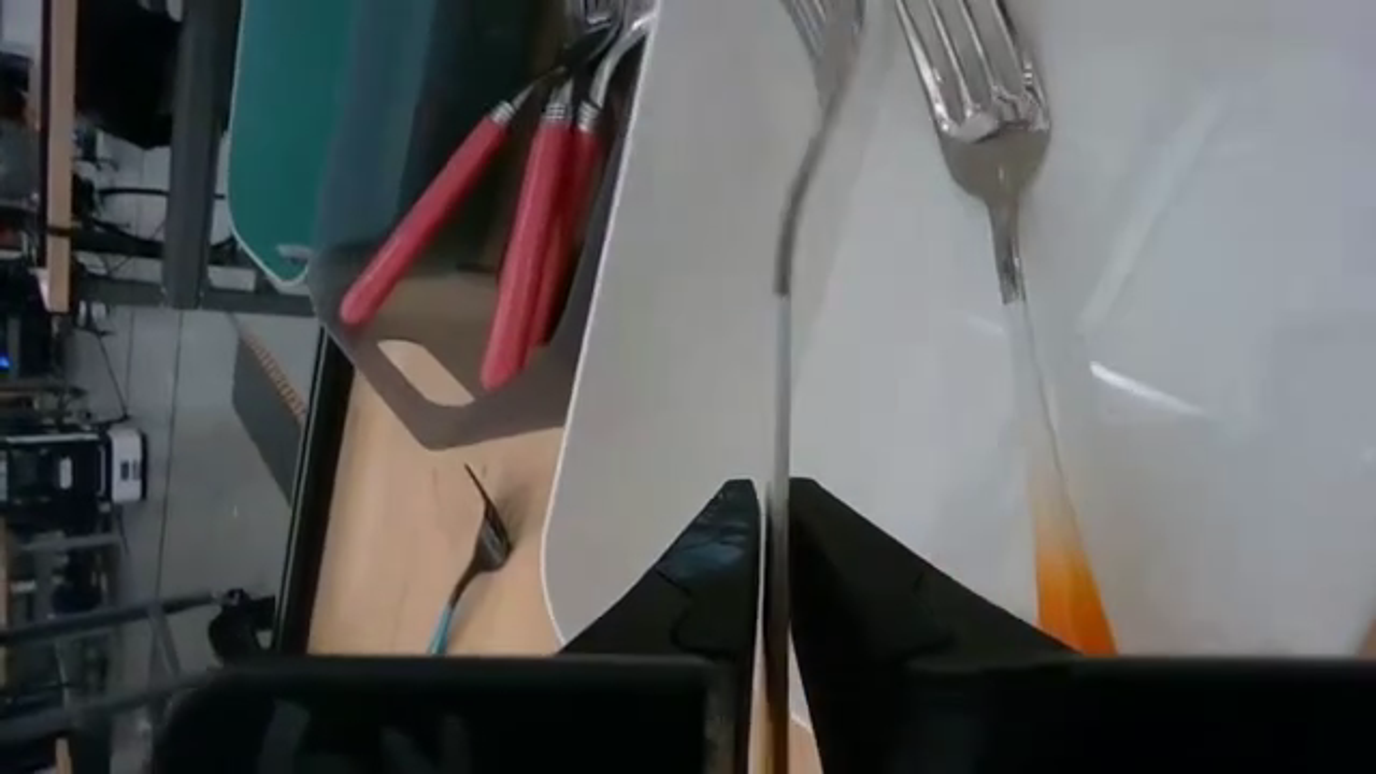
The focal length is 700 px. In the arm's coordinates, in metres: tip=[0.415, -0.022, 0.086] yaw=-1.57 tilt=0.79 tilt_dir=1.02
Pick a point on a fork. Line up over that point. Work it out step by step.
Fork: pixel (977, 72)
Spot straight below the gripper: (963, 476)
Gap right in the picture ≈ 0.010 m
Gap up in the picture ≈ 0.096 m
Picture right, in the arm's axes = (cos(yaw), sin(yaw)) = (cos(-1.57), sin(-1.57)) = (0.001, -1.000)
Picture up, in the arm's axes = (-sin(yaw), cos(yaw)) = (1.000, 0.001)
Move = gap right × picture right + gap up × picture up = 0.010 × (0.001, -1.000) + 0.096 × (1.000, 0.001) = (0.096, -0.010) m
Target = tip + move = (0.415, -0.022) + (0.096, -0.010) = (0.511, -0.032) m
Length of the move = √(0.096² + (-0.010)²) = 0.097 m
Lined up to begin with (within 0.02 m)? 0.097 ≥ 0.02, so no
